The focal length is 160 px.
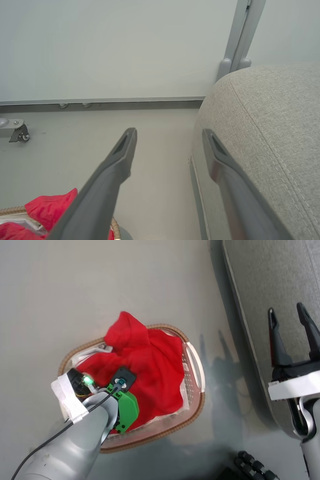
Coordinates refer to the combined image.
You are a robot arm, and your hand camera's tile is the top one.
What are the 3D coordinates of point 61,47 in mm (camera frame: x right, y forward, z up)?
(-288, 476, 213)

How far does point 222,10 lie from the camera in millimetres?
423

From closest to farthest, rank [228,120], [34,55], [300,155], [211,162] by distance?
[211,162] < [300,155] < [228,120] < [34,55]

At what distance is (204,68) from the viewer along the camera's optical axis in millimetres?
537

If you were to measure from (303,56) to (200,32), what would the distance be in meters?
0.35

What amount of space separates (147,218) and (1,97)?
2.190 ft

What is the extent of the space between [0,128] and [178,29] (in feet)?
2.12

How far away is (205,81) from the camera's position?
57.2 cm

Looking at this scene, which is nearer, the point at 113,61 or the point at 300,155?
the point at 300,155

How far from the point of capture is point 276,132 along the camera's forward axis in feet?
0.59

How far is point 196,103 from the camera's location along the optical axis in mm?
689

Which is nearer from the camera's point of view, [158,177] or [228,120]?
[228,120]

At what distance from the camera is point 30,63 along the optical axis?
1.658 ft

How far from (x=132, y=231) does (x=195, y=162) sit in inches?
8.49

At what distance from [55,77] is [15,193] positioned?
1.191 feet

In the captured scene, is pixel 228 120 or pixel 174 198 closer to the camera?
pixel 228 120

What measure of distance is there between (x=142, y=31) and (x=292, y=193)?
474 millimetres

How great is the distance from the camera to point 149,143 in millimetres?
551

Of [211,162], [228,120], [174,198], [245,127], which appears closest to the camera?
[211,162]

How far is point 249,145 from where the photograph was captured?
0.20m

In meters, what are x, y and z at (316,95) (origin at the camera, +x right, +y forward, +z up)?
(0.199, 0.196, 0.030)

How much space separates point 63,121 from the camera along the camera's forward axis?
63.0 cm

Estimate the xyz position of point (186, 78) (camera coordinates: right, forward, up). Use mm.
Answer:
(93, 563, 141)
